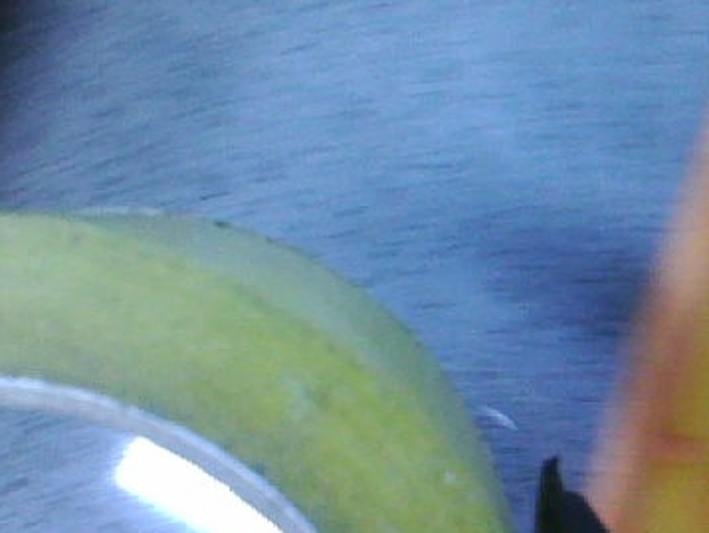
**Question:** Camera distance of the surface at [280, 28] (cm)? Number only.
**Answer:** 30.5

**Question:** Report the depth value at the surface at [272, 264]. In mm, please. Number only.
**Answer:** 102

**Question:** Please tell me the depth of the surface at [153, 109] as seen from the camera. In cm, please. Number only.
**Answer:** 31.1

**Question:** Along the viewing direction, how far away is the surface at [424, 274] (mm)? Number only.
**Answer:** 280

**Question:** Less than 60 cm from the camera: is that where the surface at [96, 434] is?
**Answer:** yes

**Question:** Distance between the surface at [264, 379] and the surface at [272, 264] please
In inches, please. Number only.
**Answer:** 0.8

